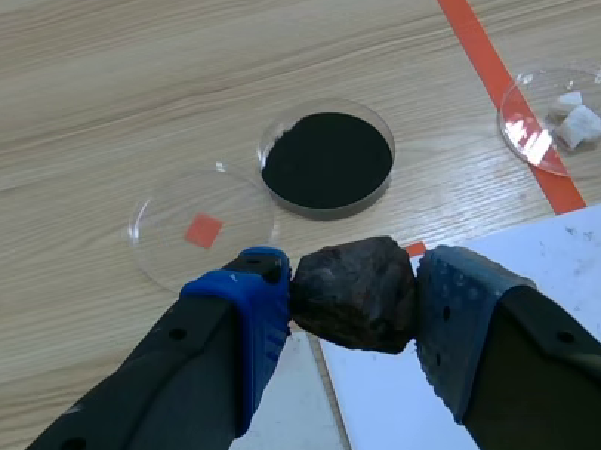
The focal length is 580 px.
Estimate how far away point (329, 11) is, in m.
0.448
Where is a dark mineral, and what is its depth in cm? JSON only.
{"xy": [353, 292], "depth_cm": 13.9}
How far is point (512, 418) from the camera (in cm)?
11.1
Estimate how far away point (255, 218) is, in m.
0.369
